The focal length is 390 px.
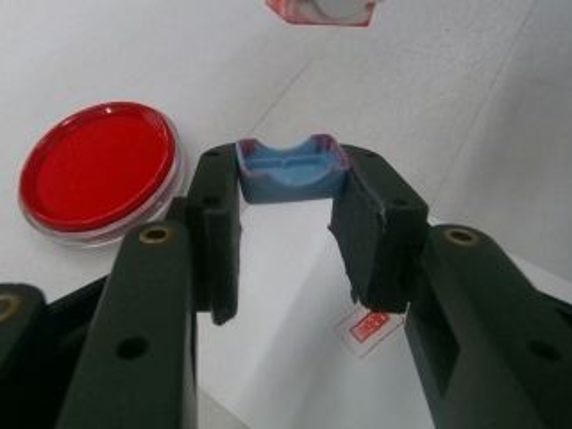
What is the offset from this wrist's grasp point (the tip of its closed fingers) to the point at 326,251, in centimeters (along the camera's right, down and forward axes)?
(1.8, 1.9, 5.0)

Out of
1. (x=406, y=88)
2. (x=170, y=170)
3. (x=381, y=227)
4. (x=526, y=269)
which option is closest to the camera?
(x=381, y=227)

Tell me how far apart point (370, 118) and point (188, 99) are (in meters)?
0.101

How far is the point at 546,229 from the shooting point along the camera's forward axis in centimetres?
15.4

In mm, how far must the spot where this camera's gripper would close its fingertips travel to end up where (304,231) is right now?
58

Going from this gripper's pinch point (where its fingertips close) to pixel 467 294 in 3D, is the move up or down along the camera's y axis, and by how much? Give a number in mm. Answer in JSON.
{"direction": "down", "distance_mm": 17}

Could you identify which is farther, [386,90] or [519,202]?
[386,90]

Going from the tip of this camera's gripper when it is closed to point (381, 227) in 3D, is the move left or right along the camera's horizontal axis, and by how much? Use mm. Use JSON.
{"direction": "right", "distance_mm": 20}

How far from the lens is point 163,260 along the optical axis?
66mm

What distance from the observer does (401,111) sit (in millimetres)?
195

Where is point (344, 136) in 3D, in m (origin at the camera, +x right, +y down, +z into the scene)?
(0.028, -0.037, 0.189)

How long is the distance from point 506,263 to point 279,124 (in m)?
0.146

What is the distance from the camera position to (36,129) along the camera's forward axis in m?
0.216

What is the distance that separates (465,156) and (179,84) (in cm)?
15.7

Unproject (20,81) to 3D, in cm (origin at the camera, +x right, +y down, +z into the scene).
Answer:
(-17.4, -8.8, 24.2)

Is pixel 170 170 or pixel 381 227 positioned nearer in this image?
pixel 381 227

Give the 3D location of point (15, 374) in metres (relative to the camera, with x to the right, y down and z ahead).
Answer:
(-0.034, 0.020, 0.046)

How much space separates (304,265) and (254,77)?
0.119 metres

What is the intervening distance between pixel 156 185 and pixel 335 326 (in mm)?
96

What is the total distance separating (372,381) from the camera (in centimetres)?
13.1

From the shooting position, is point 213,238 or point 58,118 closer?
point 213,238

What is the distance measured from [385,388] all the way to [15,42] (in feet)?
1.069

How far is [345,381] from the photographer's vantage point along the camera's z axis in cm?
13.2

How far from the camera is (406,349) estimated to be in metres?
0.135

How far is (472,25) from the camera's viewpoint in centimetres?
22.4

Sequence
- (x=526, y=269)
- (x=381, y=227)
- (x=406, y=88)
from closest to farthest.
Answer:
(x=381, y=227)
(x=526, y=269)
(x=406, y=88)

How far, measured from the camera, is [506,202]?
0.162m
